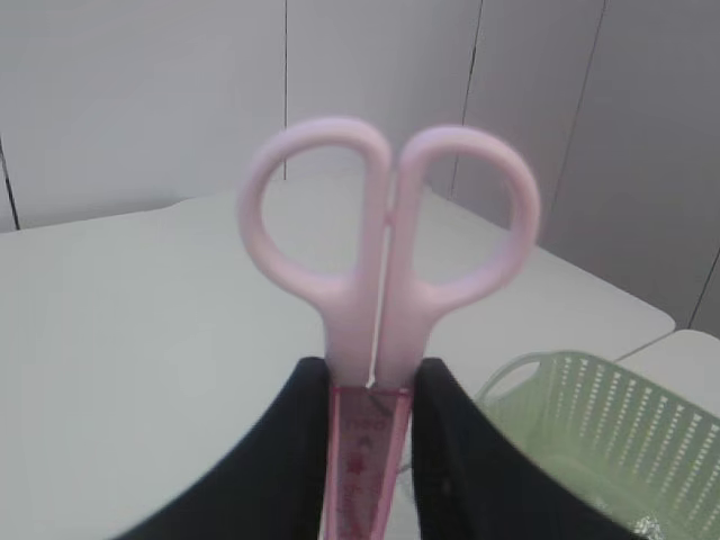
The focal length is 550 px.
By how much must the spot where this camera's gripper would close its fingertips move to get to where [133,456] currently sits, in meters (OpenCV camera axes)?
(-0.175, 0.124, 0.303)

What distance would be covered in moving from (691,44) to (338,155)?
728 mm

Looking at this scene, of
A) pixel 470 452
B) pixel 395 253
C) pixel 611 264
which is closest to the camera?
pixel 470 452

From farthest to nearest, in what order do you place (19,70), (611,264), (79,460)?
(611,264) > (19,70) > (79,460)

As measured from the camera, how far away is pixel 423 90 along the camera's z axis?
41.03 inches

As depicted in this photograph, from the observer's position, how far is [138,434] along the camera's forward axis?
443 millimetres

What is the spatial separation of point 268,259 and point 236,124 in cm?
80.8

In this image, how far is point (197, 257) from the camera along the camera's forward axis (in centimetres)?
70.9

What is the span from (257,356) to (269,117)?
0.476 metres

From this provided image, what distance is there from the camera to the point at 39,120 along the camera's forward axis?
0.719 metres

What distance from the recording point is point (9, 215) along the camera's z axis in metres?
0.750

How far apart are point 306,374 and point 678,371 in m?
0.581

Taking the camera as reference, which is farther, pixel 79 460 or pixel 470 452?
pixel 79 460

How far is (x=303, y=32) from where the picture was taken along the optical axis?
86.0 cm

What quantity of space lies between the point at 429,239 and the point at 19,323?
0.518 meters

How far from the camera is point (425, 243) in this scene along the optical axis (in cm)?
79.7

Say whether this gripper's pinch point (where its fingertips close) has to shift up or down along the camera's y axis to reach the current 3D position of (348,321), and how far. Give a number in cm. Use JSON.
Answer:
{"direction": "up", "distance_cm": 1.8}

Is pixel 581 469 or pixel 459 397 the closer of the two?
pixel 459 397

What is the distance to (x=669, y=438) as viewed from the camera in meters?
0.399

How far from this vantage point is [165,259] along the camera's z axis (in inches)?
27.59

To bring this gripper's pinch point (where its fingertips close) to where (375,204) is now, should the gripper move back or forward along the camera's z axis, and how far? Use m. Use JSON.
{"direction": "back", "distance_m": 0.022}

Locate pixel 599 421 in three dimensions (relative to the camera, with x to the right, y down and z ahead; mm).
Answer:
(184, 131, 431)

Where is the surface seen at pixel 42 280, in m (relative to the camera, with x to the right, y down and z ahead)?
(-0.363, 0.033, 0.636)

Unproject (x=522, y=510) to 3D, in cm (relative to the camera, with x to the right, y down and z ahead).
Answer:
(1.9, 3.1, 6.7)

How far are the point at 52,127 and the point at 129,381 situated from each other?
16.26 inches

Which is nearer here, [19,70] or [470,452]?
[470,452]

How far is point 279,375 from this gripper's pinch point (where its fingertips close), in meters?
0.415
